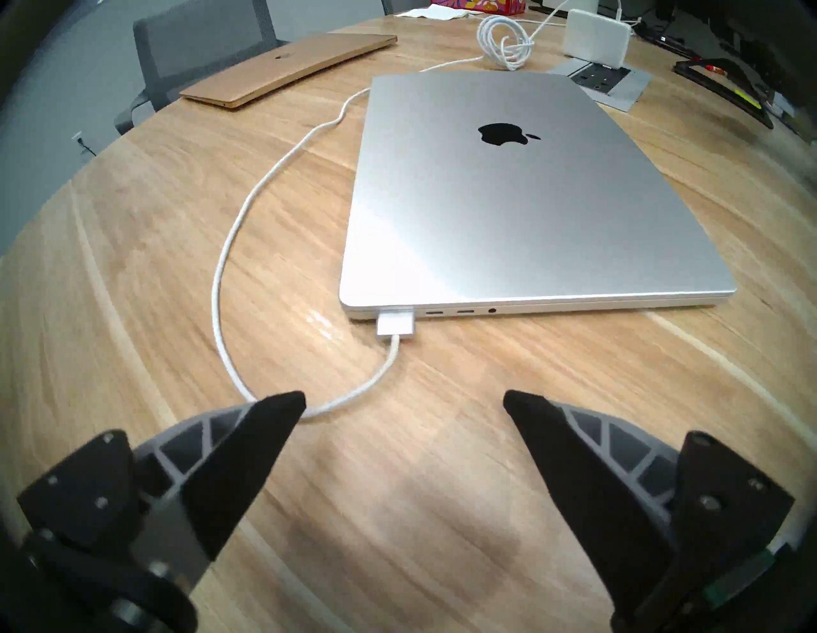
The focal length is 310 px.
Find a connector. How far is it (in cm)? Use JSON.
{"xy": [393, 322], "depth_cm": 14.6}
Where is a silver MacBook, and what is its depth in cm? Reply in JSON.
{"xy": [503, 196], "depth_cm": 18.3}
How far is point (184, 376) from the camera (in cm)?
14.8
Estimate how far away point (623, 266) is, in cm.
15.0
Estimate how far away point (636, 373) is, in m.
0.136
